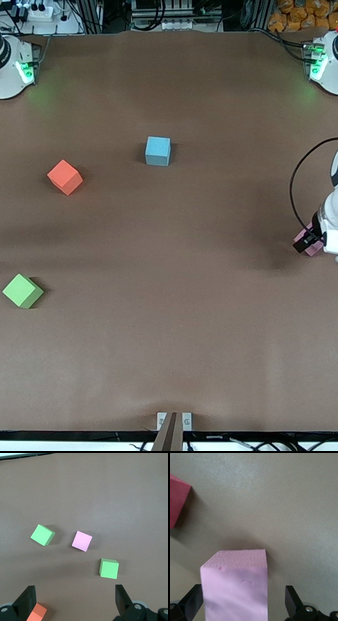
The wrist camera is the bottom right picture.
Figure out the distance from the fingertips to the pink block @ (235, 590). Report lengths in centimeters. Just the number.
4.5
